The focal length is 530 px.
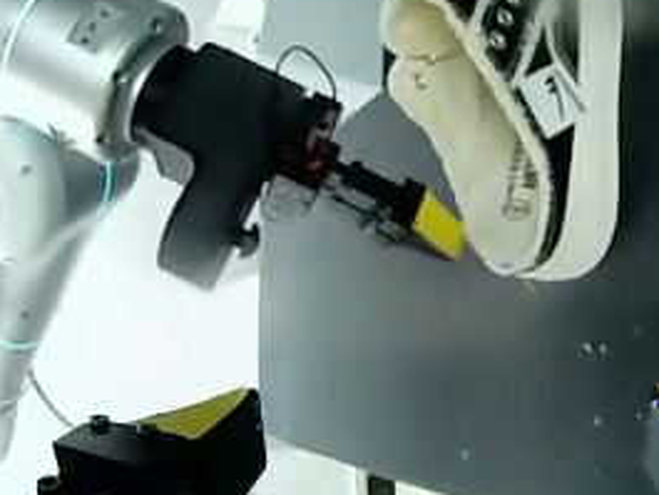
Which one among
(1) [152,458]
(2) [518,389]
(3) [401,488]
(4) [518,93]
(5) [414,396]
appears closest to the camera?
(1) [152,458]

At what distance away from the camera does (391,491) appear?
178.1cm

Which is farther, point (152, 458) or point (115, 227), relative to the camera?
point (115, 227)

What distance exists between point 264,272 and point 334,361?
0.951 feet

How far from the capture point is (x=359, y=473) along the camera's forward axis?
1.781 m

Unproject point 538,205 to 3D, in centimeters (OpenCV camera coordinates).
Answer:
(11.3, -2.3, 27.0)

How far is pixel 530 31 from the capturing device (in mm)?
249

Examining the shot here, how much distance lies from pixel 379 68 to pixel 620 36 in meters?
0.311

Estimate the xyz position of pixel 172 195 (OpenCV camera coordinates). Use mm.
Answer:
(-514, -160, 1652)

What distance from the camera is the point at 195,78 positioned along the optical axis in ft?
0.832

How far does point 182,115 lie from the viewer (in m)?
0.250

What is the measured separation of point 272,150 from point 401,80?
0.332ft

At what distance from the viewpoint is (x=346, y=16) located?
20.93 inches

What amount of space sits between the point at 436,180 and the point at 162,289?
4.388ft

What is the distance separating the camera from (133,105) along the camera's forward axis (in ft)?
0.824

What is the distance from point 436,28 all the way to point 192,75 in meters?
0.140

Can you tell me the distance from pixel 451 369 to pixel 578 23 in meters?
0.259

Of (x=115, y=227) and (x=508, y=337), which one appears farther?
(x=115, y=227)

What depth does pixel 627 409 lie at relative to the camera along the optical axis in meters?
0.237

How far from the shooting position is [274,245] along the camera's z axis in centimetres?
79.4

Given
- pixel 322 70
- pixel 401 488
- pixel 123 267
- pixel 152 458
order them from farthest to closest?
1. pixel 401 488
2. pixel 123 267
3. pixel 322 70
4. pixel 152 458

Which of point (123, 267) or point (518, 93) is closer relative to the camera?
point (518, 93)

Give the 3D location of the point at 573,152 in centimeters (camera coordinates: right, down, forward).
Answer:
(12.6, -5.0, 25.1)
